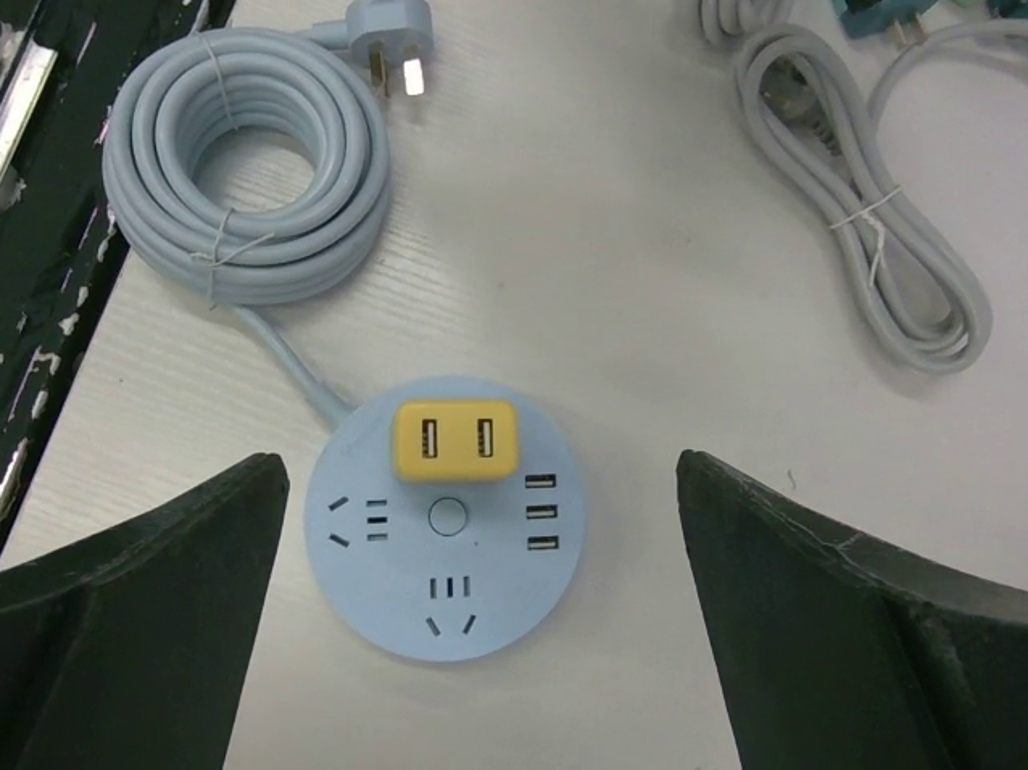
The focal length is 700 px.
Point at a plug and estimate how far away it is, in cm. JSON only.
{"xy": [455, 443], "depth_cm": 22.3}
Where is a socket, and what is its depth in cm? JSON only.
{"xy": [447, 553], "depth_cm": 26.4}
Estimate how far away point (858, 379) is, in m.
0.327
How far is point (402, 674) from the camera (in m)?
0.285
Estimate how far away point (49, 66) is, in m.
0.287
